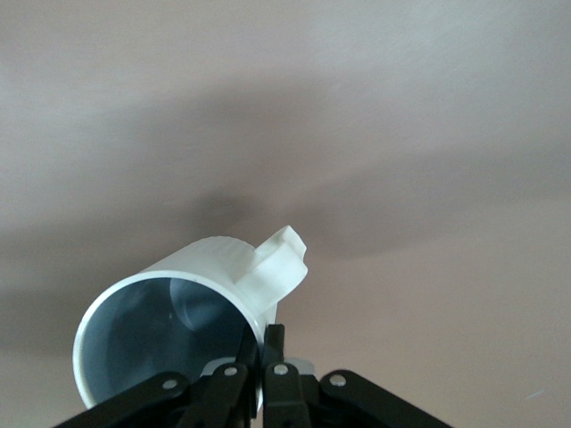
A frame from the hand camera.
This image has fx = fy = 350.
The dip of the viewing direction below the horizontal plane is 67°.
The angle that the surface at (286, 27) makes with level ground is 0°.
